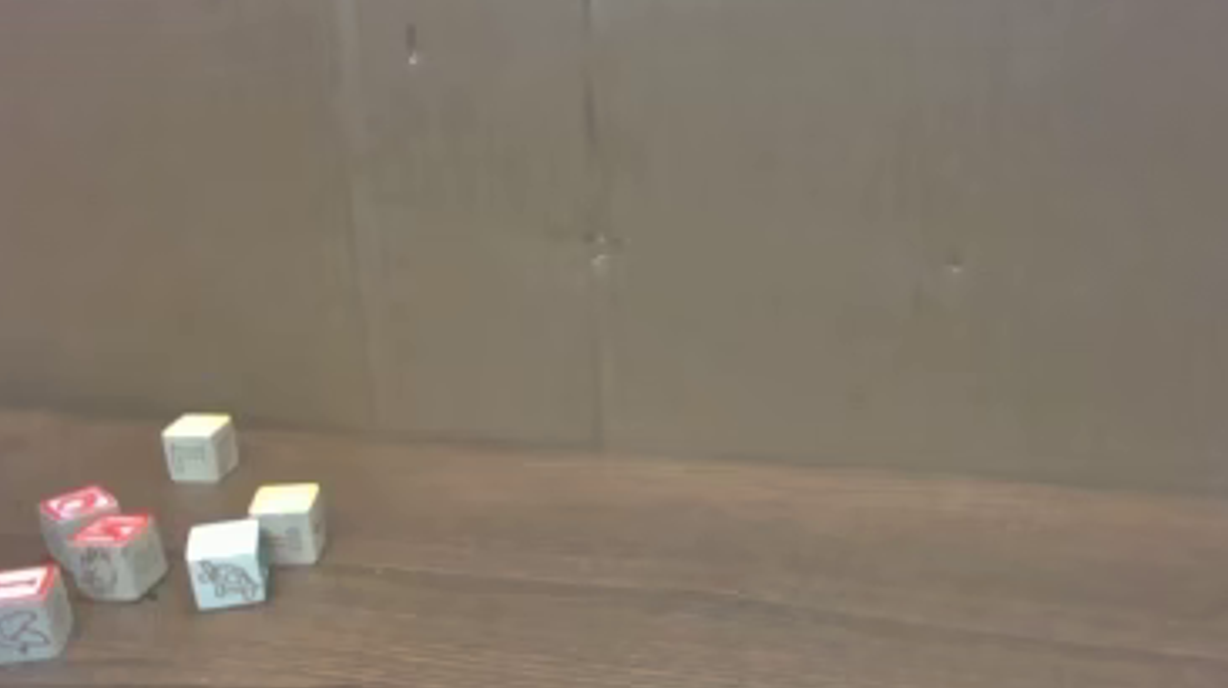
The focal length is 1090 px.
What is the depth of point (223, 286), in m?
0.680
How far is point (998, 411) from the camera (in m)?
0.589
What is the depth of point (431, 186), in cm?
61.5
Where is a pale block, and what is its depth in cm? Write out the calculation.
Location: (21, 605)
Edges: (17, 572), (30, 658)
Size in pixels = sqrt((30 - 17)^2 + (658 - 572)^2) = 87 px
Real size ≈ 3.7 cm
Distance from the camera = focal length * real size / size in pixels = 1090 * 3.7 / 87 = 46.4 cm
